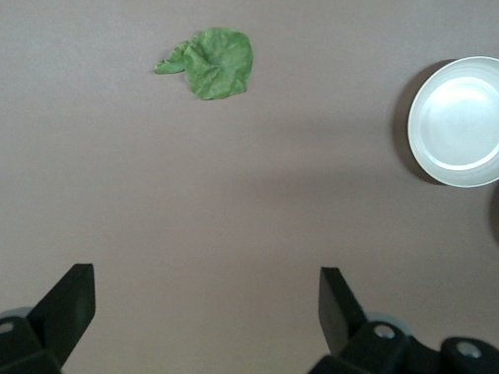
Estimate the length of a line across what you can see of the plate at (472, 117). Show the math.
Physical size ≈ 19.8 cm
Edge pixels: (472, 57), (472, 186)
Apparent size = 186 − 57 = 129 px
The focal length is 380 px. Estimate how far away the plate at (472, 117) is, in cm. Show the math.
Distance from the camera = focal length × physical size / apparent size = 380 × 19.8 / 129 = 58.3 cm
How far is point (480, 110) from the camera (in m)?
0.582
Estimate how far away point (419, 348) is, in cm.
10.6
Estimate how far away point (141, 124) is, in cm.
57.8
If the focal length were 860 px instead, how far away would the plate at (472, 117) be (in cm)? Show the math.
Distance from the camera = focal length × physical size / apparent size = 860 × 19.8 / 129 = 132.0 cm
